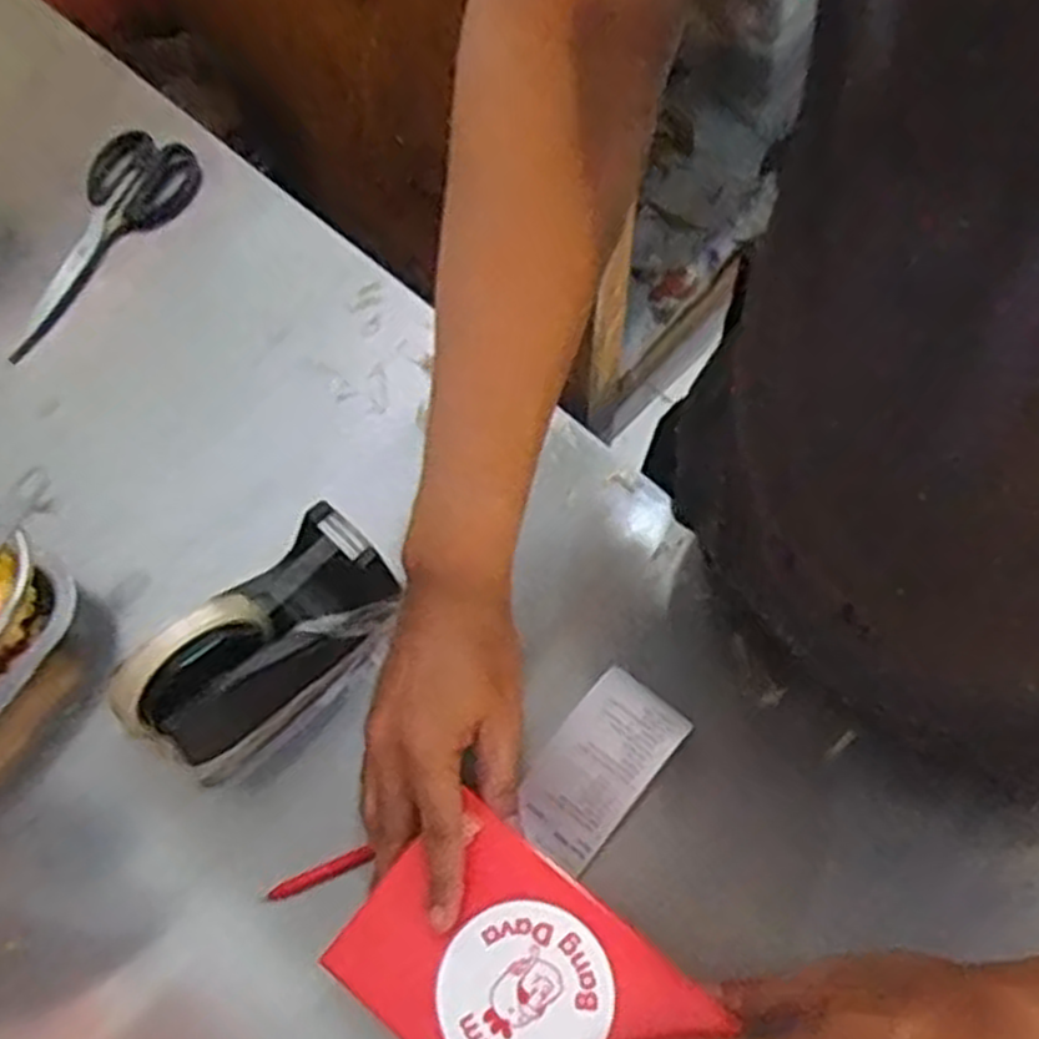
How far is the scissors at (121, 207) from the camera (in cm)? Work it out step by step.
Edge pixels: (8, 356), (203, 173)
Real span parallel to the image plane ≈ 19.0 cm
Apparent span = sqrt((203 - 8)^2 + (356 - 173)^2) = 267 px
Focal length ≈ 1000 px
Distance = focal length * real span / apparent span = 1000 * 19.0 / 267 = 71.2 cm
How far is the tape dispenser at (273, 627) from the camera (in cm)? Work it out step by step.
Edge pixels: (150, 742), (377, 550)
Real span parallel to the image plane ≈ 16.5 cm
Apparent span = sqrt((377 - 150)^2 + (742 - 550)^2) = 297 px
Distance = focal length * real span / apparent span = 1000 * 16.5 / 297 = 55.6 cm
